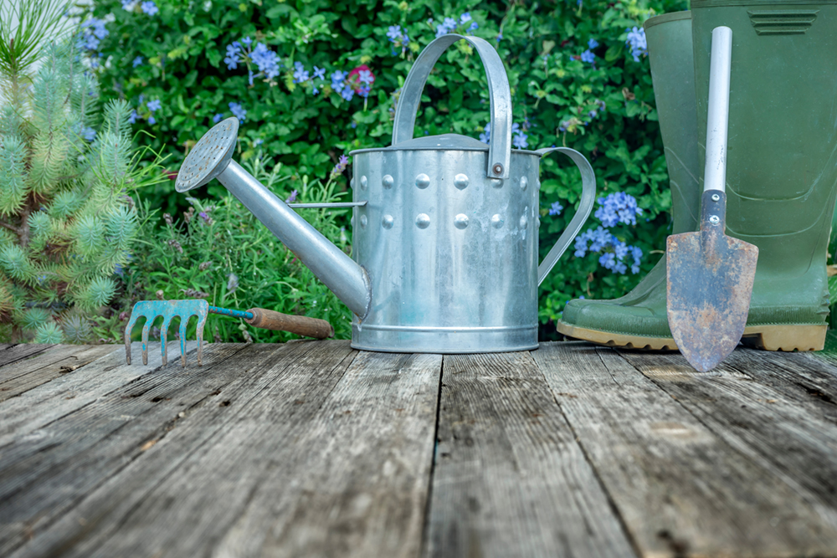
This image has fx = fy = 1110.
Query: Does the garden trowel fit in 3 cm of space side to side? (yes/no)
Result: No
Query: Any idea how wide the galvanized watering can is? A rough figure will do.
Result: It's about 38 cm across.
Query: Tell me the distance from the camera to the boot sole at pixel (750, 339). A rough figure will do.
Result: Roughly 111 cm from the viewpoint.
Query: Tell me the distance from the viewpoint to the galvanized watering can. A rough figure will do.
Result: Roughly 108 cm from the viewpoint.
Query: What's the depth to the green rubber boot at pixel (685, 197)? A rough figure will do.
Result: Approximately 117 cm.
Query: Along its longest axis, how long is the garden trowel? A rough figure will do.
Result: I'd put the garden trowel at 31 cm.
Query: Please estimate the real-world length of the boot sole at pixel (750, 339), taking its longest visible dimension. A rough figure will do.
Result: Somewhere around 26 cm.
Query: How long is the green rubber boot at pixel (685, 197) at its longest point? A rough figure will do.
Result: Approximately 36 cm.
